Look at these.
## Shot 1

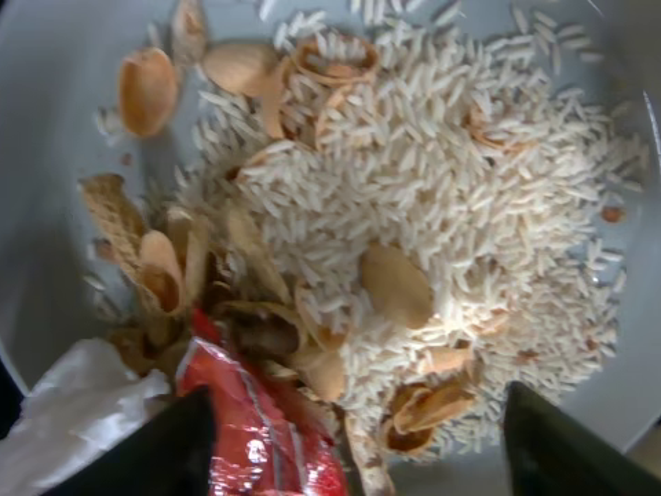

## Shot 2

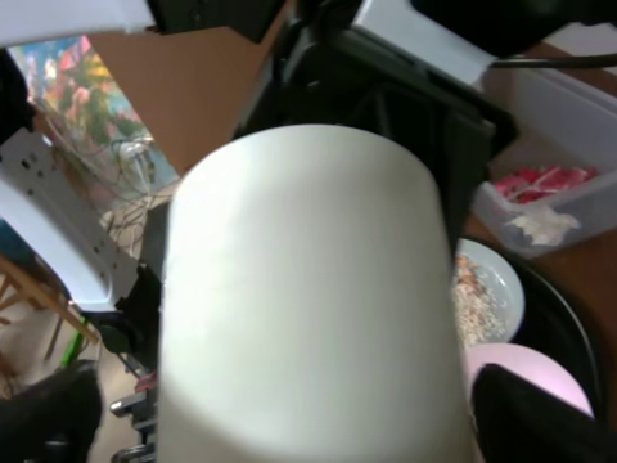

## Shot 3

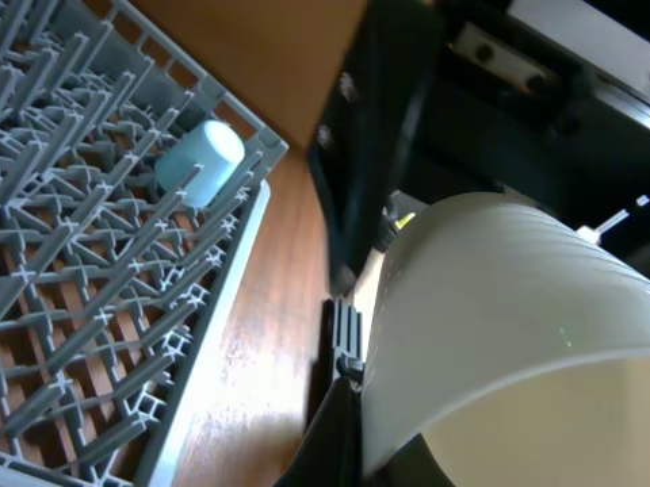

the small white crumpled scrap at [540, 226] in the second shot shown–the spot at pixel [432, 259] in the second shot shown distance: 42.9 cm
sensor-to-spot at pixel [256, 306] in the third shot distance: 56.1 cm
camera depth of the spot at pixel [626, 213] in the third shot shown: 14.8 cm
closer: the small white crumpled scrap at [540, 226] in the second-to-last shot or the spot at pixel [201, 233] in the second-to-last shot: the spot at pixel [201, 233] in the second-to-last shot
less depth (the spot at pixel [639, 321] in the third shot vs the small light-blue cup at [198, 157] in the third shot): the spot at pixel [639, 321] in the third shot
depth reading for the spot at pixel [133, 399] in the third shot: 38.3 cm
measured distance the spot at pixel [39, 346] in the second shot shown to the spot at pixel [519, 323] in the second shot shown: 257.1 cm
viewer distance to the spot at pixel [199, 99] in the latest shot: 61.0 cm
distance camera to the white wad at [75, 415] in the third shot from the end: 10.5 cm
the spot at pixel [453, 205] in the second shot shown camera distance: 12.7 cm
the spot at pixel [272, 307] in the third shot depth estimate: 58.2 cm
